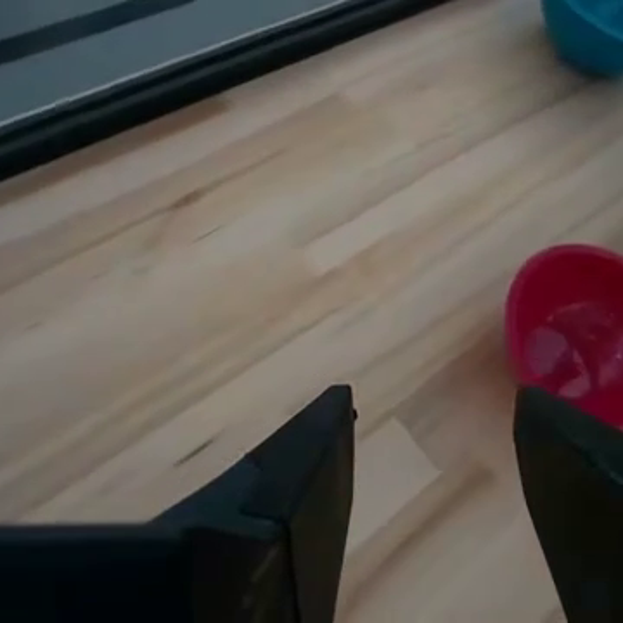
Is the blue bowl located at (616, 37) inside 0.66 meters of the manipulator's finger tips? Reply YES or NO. YES
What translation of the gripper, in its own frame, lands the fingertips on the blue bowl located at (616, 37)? 0.163 meters right, 0.112 meters up, 0.382 meters forward
